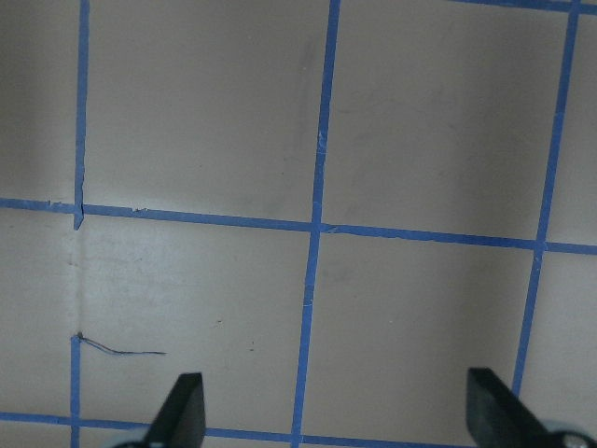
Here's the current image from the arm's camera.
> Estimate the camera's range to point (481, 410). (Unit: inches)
It's about 5.2 in away.
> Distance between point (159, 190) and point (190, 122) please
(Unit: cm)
About 7.7 cm, straight-line.
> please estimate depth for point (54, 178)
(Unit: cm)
I'd estimate 44.4 cm.
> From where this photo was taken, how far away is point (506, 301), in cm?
46.6 cm or so.
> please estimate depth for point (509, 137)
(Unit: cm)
Roughly 44.2 cm from the viewpoint.
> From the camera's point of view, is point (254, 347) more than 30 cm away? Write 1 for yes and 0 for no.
1
